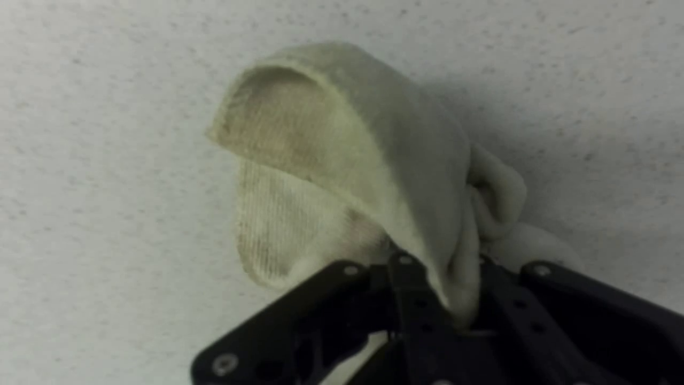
> which is deeper the surface at (488, 195) or the counter near (107, 214)
the counter near (107, 214)
> What's the distance to the cloth near (422, 134) from the camera position, in centimeters? Roughly is fine. Don't use digits.
thirteen centimetres
> How far back from the lens is the surface at (161, 228), in centimeters? Roughly is fine. Don't use digits.
twenty centimetres
> is the surface at (135, 22) further away than 31 centimetres from cam
no
> Please give distance of the cloth near (422, 134) from the counter near (107, 214). I need it in centimeters. Roughly is fine. Don't use digits.
sixteen centimetres
> the surface at (617, 128) vs the surface at (397, 306), which is further away
the surface at (617, 128)
> Find the distance between the surface at (90, 20) and the camera. I need it in centimeters. Roughly is fine. Don't use digits.
sixteen centimetres
